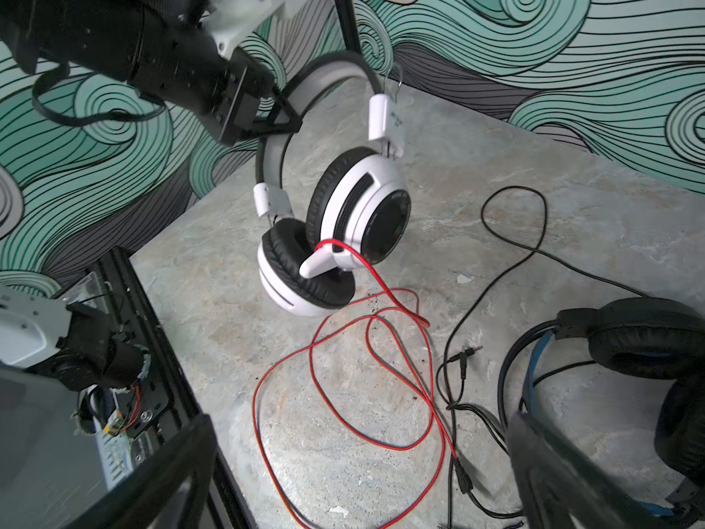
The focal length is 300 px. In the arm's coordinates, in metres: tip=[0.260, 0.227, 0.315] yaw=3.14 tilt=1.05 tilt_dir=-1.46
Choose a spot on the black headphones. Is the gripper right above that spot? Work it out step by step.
Black headphones: at (681, 366)
Spot straight below the gripper: (413, 454)
Gap right in the image ~ 0.272 m
Gap up in the image ~ 0.063 m
Image right, in the arm's axes = (cos(yaw), sin(yaw)) = (cos(3.14), sin(3.14)) = (-1.000, 0.002)
Image up, in the arm's axes = (-sin(yaw), cos(yaw)) = (-0.002, -1.000)
Move = gap right * image right + gap up * image up = 0.272 * (-1.000, 0.002) + 0.063 * (-0.002, -1.000) = (-0.272, -0.062) m
New position = tip + move = (0.260, 0.227) + (-0.272, -0.062) = (-0.012, 0.165) m
Length of the move = sqrt((-0.272)**2 + (-0.062)**2) = 0.279 m
Lined up (within 0.02 m)? 0.279 >= 0.02, so no
